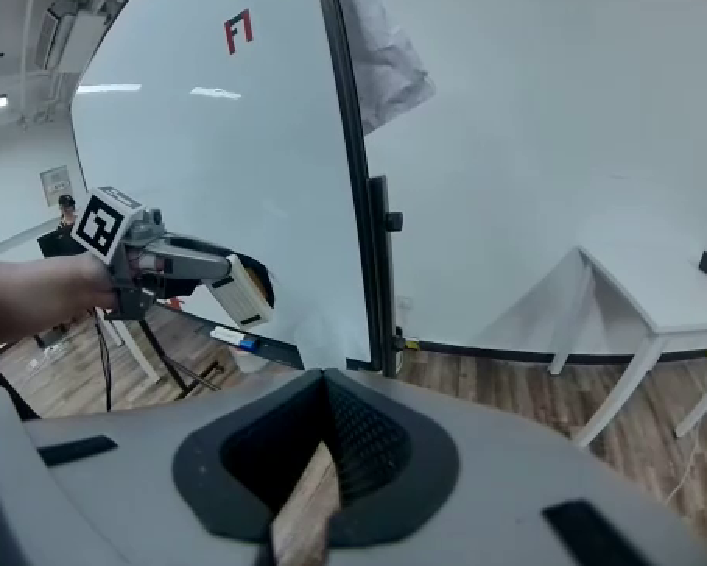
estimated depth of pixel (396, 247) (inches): 49.3
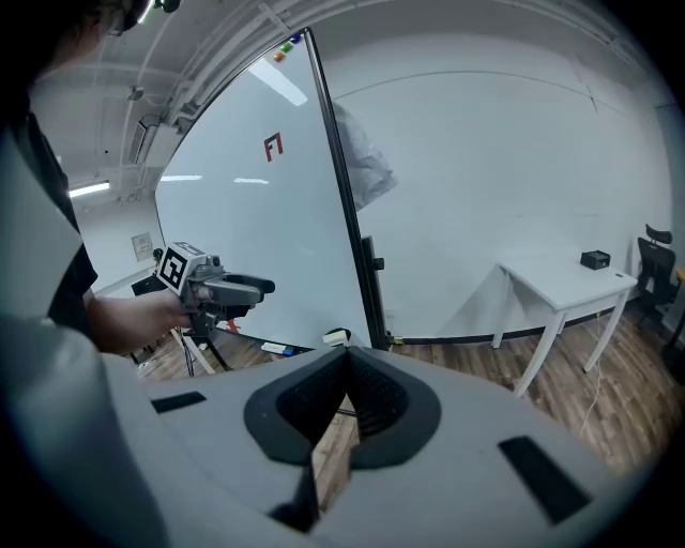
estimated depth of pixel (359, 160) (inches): 11.1
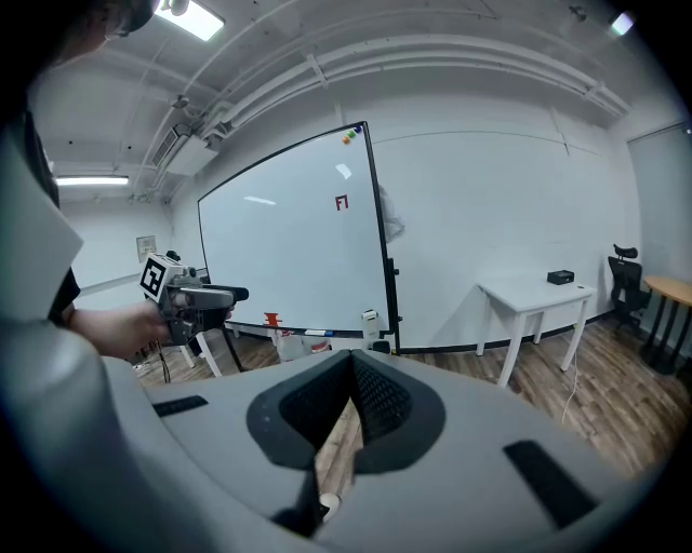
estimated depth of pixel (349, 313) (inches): 28.2
